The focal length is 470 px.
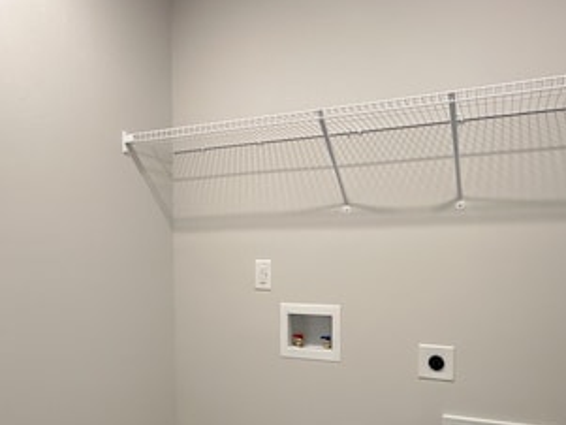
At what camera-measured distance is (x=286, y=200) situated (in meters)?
1.92

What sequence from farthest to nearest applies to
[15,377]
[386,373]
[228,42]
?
[228,42], [386,373], [15,377]

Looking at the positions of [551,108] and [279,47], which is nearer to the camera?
[551,108]

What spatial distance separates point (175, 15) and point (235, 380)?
1623 millimetres

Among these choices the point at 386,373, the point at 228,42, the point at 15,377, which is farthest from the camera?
the point at 228,42

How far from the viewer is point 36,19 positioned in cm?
163

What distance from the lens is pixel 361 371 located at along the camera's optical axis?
1.74 metres

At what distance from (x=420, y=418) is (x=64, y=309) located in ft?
4.34

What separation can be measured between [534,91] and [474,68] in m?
0.27

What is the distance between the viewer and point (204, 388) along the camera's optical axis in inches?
79.8

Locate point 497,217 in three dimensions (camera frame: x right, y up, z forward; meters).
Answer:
(0.72, -0.03, 1.60)

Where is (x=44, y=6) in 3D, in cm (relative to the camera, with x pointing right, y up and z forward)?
(-78, 65, 166)

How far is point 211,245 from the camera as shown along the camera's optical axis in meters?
2.06

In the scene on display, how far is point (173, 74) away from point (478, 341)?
5.52ft

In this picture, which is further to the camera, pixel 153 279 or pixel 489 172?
pixel 153 279

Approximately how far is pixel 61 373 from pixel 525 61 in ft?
6.10

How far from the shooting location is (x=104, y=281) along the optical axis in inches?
69.6

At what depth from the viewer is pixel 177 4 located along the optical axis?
224 cm

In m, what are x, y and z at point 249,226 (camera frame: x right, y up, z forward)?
(-0.14, -0.08, 1.99)

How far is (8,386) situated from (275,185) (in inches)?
46.2

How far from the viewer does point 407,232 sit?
1718 mm

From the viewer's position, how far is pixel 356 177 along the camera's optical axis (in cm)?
181

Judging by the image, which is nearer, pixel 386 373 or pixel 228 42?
pixel 386 373
